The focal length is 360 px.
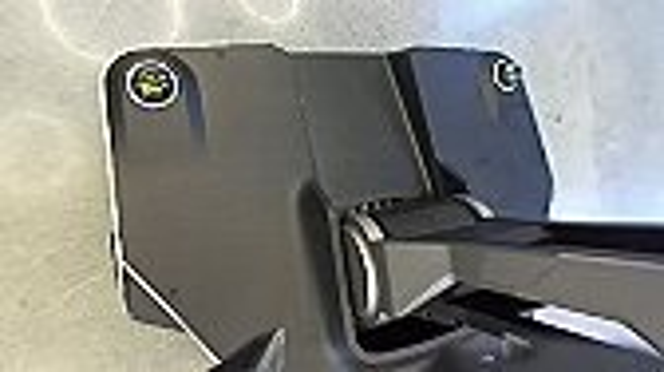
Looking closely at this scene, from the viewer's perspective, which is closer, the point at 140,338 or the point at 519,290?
the point at 519,290

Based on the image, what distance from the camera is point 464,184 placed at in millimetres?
530

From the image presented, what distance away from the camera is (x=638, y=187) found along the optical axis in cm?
118.4

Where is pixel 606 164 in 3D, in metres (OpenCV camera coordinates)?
(0.872, -0.070, 1.136)

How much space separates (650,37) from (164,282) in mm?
1681

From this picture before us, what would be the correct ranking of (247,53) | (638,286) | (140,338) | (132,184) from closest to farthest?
(638,286), (132,184), (247,53), (140,338)

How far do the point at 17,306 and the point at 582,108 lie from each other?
147.3 cm

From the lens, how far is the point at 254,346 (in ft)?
0.342

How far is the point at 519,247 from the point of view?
0.257m

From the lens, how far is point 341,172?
0.498m

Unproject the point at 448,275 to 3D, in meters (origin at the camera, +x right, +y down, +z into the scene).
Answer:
(0.100, 0.076, 0.308)

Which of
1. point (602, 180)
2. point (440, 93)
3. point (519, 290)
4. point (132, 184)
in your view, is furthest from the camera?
point (602, 180)

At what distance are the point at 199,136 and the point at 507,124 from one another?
0.483 meters

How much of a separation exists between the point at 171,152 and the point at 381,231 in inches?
9.82

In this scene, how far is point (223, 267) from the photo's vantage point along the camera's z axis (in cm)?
40.0

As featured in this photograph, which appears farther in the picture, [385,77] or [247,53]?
[385,77]

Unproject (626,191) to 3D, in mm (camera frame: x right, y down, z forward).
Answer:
(954, 19, 1159)

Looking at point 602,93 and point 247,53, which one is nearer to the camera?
point 247,53

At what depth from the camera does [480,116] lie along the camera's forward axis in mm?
576

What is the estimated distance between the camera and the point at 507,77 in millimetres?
593

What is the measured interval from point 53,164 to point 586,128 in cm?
137.9

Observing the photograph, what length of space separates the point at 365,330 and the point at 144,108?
1.224 feet

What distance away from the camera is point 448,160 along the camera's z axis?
53.5 cm
